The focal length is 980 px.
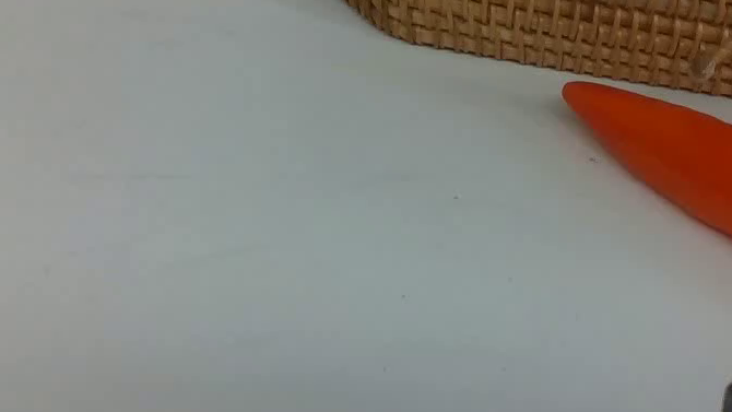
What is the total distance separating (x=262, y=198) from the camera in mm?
278

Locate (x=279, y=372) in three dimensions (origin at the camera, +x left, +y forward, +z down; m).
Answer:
(0.020, 0.238, 0.039)

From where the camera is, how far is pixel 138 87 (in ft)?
0.995

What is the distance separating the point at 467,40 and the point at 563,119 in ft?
0.141

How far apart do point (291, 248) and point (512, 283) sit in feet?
0.199

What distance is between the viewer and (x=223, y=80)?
31.2 centimetres

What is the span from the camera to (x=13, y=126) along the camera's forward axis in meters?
0.284

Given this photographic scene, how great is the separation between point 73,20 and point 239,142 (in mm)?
73

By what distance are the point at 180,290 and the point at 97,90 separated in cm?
8.0

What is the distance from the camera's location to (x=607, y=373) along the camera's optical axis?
0.824ft

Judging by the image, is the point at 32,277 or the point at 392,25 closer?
the point at 32,277

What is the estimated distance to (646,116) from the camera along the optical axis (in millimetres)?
298

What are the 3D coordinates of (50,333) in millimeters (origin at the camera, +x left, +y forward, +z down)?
(71, 237, 29)

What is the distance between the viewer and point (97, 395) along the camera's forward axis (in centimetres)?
22.7

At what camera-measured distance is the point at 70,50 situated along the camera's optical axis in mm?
311

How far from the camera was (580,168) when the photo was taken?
309 millimetres

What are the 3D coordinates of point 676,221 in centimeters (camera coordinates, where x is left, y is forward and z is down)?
(-9.7, 29.9, 0.5)

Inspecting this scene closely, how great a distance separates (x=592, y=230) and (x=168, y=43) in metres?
0.145
